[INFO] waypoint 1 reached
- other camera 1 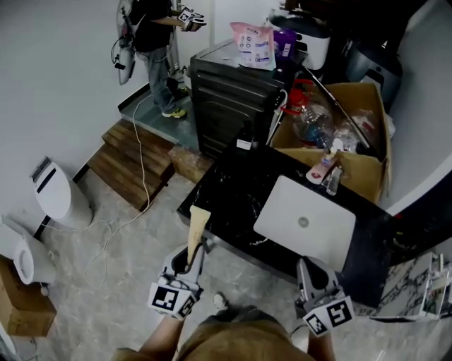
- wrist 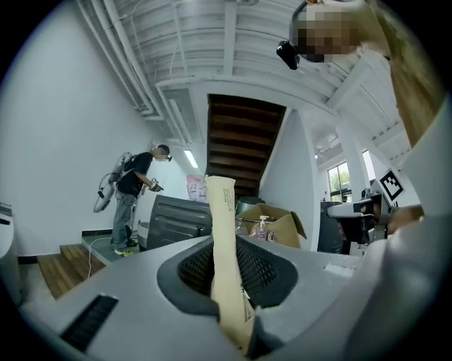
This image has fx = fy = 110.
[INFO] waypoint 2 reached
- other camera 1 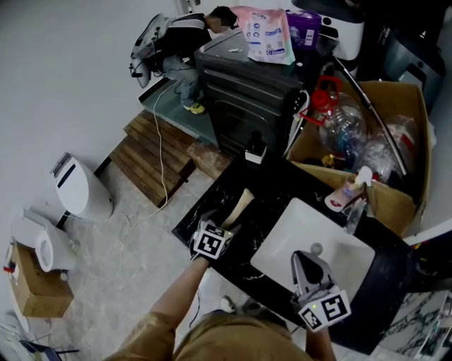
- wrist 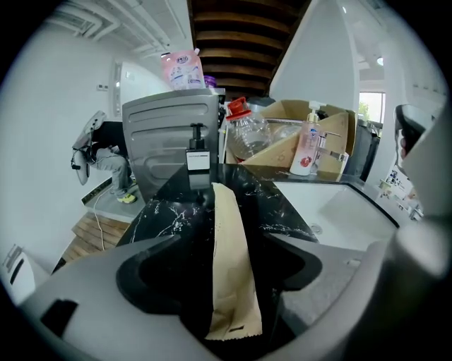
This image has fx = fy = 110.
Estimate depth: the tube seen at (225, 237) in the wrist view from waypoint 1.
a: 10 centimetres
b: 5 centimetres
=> a
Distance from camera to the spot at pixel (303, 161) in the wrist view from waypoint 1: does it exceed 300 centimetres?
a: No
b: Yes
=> a
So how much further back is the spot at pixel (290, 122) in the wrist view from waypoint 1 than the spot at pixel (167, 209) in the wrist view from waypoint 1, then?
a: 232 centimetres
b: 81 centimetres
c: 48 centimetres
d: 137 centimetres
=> b
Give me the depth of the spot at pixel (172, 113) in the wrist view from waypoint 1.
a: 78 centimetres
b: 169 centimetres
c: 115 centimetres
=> b
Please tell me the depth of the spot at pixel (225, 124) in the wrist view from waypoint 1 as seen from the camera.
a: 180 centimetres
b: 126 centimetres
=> a
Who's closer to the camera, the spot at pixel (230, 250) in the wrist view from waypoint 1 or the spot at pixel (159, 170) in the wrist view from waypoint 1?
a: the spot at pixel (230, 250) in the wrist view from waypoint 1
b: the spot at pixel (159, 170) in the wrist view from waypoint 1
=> a
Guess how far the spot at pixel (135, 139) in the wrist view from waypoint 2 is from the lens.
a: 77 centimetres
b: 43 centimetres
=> b
